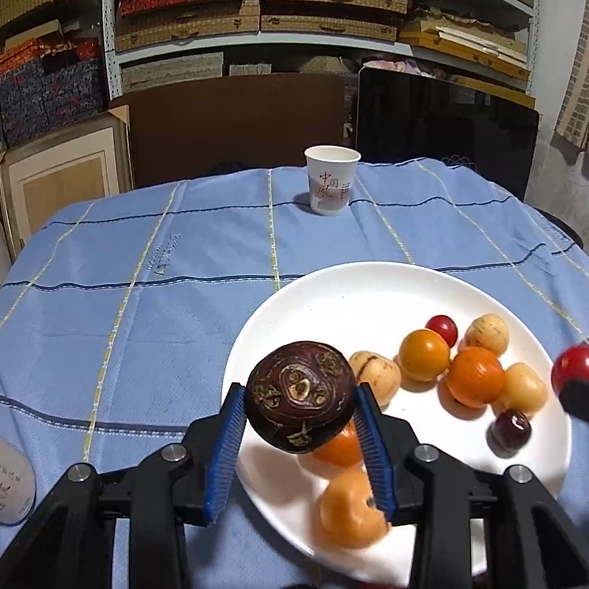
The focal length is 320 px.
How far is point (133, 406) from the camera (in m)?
0.22
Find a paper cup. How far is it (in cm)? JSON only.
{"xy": [331, 166], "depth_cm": 37.0}
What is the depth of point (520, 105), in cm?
102.7
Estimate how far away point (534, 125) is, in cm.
109.5
